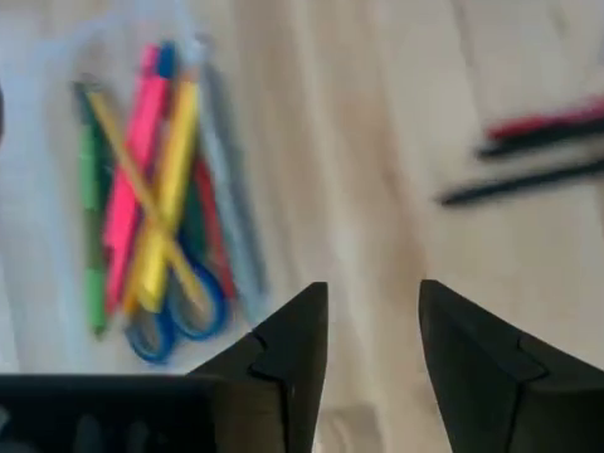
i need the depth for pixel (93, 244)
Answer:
about 27.5 cm
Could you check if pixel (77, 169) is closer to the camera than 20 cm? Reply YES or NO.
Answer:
NO
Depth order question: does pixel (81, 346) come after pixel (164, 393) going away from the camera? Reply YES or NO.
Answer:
YES
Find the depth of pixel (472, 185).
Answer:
about 20.3 cm
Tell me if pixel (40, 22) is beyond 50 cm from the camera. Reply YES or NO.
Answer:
NO
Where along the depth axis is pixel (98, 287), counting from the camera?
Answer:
about 26.3 cm
